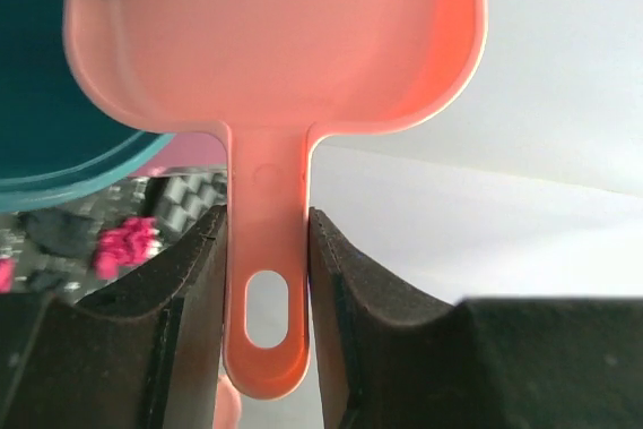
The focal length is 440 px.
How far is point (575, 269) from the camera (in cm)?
82.6
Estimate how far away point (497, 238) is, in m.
0.883
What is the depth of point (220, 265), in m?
0.113
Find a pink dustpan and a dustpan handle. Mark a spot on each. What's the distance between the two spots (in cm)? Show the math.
Pink dustpan: at (279, 18), depth ≈ 16.0 cm
Dustpan handle: at (267, 160), depth ≈ 13.7 cm
Difference across the image ≈ 5.1 cm
Depth difference = 16.0 - 13.7 = 2.3 cm
Distance = √(difference across the image² + depth difference²) = √(5.1² + 2.3²) = 5.6 cm
